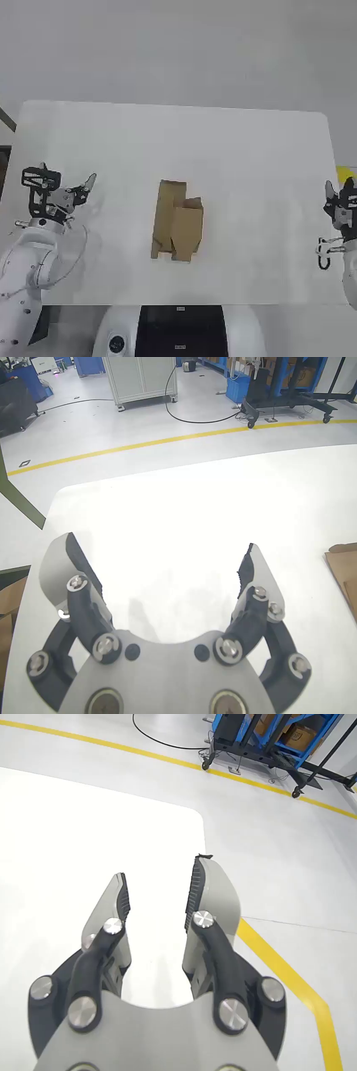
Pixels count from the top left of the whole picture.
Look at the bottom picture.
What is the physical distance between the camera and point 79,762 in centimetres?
141.2

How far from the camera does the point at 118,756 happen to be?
61.79 inches

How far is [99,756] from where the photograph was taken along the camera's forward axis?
1508 millimetres

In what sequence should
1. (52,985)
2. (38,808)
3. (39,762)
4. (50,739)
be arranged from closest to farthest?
1. (52,985)
2. (38,808)
3. (39,762)
4. (50,739)

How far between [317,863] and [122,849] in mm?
1722

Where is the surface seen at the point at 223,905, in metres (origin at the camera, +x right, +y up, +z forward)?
(0.020, -0.007, 0.100)

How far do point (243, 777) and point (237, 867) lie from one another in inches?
46.90

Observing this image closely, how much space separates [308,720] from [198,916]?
3168 millimetres

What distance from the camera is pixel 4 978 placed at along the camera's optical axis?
208mm

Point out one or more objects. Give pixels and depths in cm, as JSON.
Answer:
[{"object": "table", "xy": [9, 828], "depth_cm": 28.3}]

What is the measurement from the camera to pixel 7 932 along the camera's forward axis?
22.6 cm

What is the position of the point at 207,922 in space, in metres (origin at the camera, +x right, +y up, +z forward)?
(0.012, -0.013, 0.090)

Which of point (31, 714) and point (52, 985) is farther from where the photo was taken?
point (31, 714)

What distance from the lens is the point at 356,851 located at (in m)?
1.851

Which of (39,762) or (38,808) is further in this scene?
(39,762)

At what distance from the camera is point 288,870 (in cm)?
144.8

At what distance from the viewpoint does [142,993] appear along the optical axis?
0.808 ft

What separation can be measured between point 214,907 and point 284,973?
1170 mm
